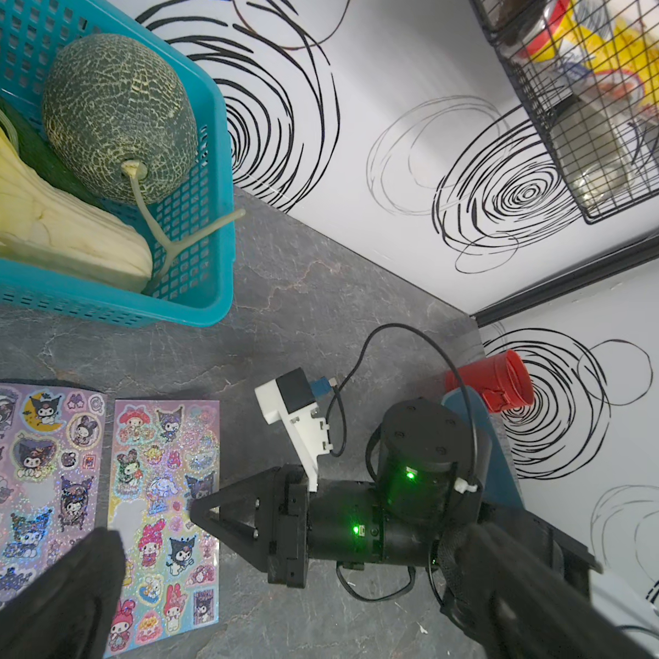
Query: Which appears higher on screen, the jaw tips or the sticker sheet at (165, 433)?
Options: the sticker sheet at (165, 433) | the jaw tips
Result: the sticker sheet at (165, 433)
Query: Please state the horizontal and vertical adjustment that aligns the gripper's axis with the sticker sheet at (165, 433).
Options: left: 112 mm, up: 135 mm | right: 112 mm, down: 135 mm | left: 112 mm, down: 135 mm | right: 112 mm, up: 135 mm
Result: left: 112 mm, down: 135 mm
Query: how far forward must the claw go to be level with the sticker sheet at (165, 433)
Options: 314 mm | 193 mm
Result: 193 mm
